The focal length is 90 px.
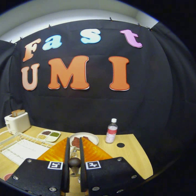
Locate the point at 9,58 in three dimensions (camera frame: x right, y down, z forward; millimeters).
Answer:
(-1035, -618, 588)

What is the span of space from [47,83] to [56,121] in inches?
15.56

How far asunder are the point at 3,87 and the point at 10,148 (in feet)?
2.760

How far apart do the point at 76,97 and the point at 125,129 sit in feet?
1.576

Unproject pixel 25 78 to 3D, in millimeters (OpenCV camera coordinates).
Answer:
(-723, -245, 669)

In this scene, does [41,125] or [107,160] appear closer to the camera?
[107,160]

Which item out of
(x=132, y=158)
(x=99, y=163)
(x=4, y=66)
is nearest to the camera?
(x=99, y=163)

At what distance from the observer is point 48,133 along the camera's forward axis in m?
0.527

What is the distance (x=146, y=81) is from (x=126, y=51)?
0.291 meters

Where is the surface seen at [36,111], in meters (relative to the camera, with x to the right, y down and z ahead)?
(-0.591, 0.147, 0.703)

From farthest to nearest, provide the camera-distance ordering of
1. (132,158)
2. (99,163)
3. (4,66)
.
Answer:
1. (4,66)
2. (132,158)
3. (99,163)

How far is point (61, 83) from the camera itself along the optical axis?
2.121 ft

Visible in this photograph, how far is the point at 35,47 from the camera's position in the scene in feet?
2.044

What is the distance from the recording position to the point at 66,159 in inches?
2.83

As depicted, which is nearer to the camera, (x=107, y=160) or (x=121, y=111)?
(x=107, y=160)

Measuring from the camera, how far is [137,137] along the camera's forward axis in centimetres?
65.1

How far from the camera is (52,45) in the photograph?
613mm

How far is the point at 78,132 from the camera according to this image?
68.2cm

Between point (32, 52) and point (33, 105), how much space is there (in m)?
0.655

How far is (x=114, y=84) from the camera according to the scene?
617 millimetres

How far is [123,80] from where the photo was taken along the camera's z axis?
60.9 cm

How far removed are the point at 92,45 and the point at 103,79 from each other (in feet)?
1.101
